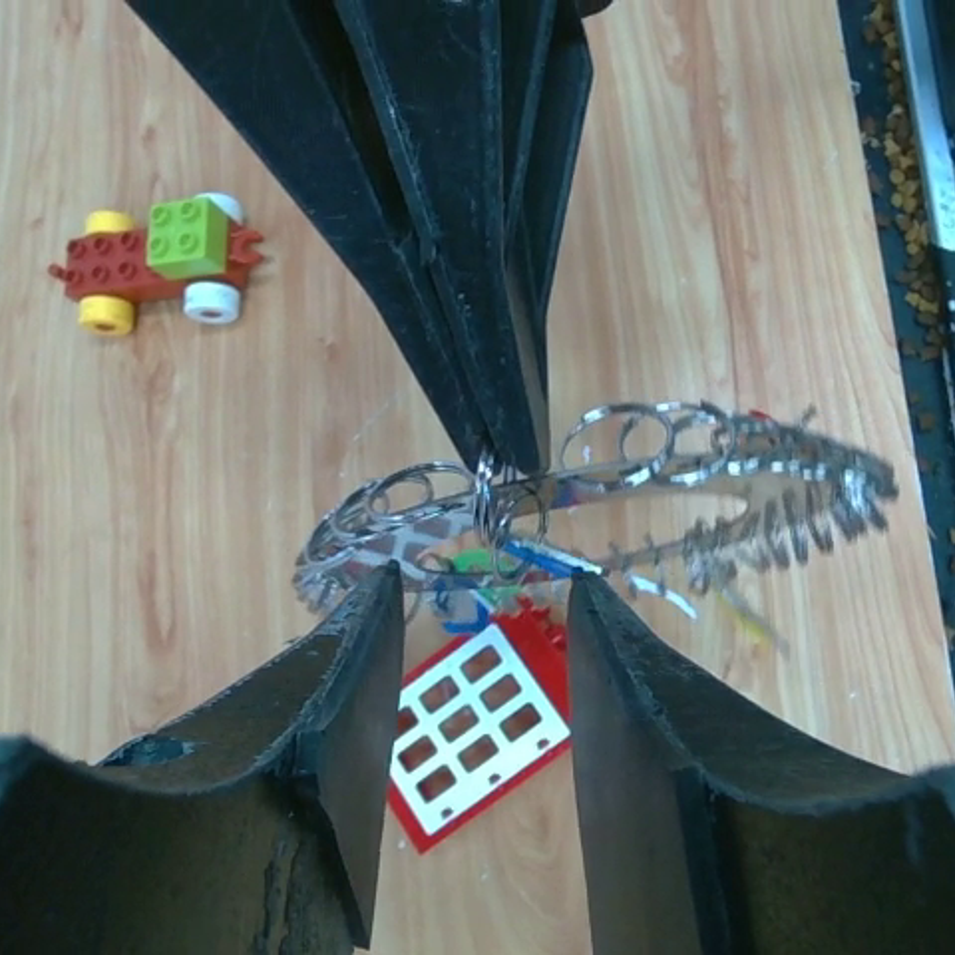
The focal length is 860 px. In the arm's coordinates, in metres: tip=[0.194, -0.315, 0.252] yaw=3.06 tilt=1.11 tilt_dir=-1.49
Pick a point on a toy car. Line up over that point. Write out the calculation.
Toy car: pixel (156, 259)
Spot straight below the gripper: (647, 632)
Error right in the image ≈ -0.225 m
Error up in the image ≈ 0.175 m
Image right, in the arm's axes = (cos(yaw), sin(yaw)) = (cos(3.06), sin(3.06)) = (-0.997, 0.082)
Image up, in the arm's axes = (-sin(yaw), cos(yaw)) = (-0.082, -0.997)
Move = error right × image right + error up × image up = -0.225 × (-0.997, 0.082) + 0.175 × (-0.082, -0.997) = (0.210, -0.193) m
New position = tip + move = (0.194, -0.315) + (0.210, -0.193) = (0.404, -0.508) m
Length of the move = √(0.210² + (-0.193)²) = 0.285 m
Lined up to begin with (within 0.02 m)? 0.285 ≥ 0.02, so no
